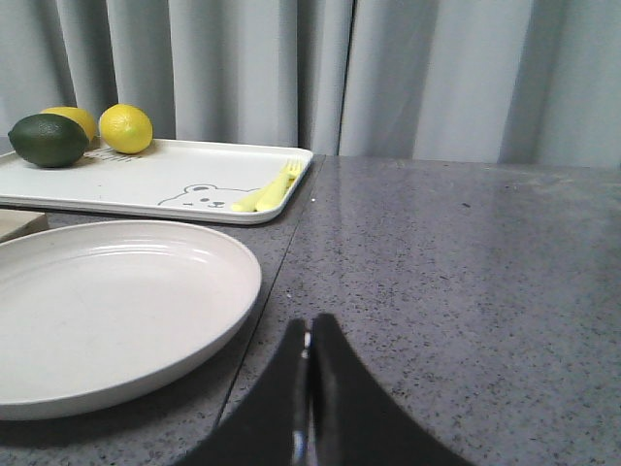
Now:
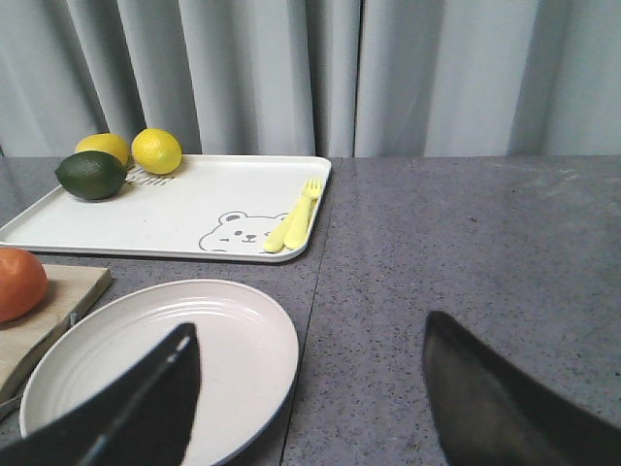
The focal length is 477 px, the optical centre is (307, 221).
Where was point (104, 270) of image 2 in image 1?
[40, 214]
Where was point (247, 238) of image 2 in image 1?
[214, 204]
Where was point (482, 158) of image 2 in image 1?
[472, 163]
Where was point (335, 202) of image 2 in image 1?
[315, 185]
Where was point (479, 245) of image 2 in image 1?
[474, 224]
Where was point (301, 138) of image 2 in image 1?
[283, 131]
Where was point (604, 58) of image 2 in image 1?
[599, 65]
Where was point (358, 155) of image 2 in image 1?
[342, 154]
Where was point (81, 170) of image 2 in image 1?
[36, 129]
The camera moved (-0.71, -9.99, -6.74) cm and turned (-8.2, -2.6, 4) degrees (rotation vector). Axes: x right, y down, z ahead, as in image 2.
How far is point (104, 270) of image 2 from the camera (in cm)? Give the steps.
Same point in image 1: (40, 214)
Lens distortion: small
With the camera's turn undone = (40, 214) rotated by (8.2, 2.6, -4) degrees = (63, 164)
Parallax in y = 164 - 270 = -106 px
Pixels from centre = 164 - 221 = -57 px
Depth = (focal length * move down - pixels from centre * move ahead) / parallax = (477 * (-9.99) - (-57) * (-6.74)) / (-106) = (-4765.23 - 384.18) / (-106) = -5149.41 / (-106) = 48.6 cm
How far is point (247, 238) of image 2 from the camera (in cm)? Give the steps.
Same point in image 1: (214, 204)
Lens distortion: small
With the camera's turn undone = (214, 204) rotated by (8.2, 2.6, -4) degrees = (232, 141)
Parallax in y = 141 - 238 = -97 px
Pixels from centre = 141 - 221 = -80 px
Depth = (focal length * move down - pixels from centre * move ahead) / parallax = (477 * (-9.99) - (-80) * (-6.74)) / (-97) = (-4765.23 - 539.2) / (-97) = -5304.43 / (-97) = 54.7 cm
